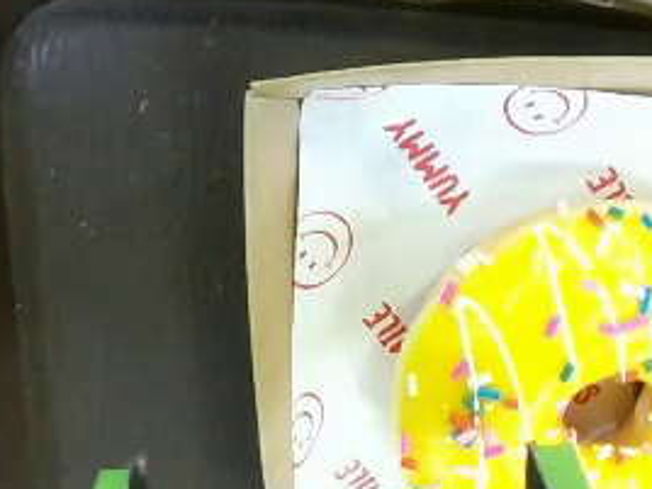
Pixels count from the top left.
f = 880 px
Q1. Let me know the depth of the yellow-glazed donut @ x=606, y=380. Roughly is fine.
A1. 18 cm.

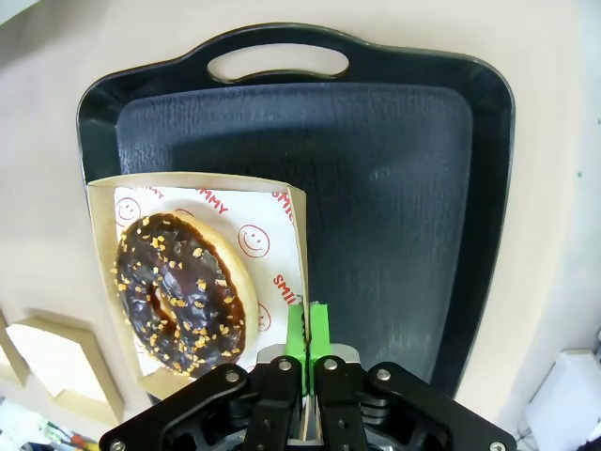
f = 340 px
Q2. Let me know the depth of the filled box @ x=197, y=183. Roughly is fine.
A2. 15 cm.

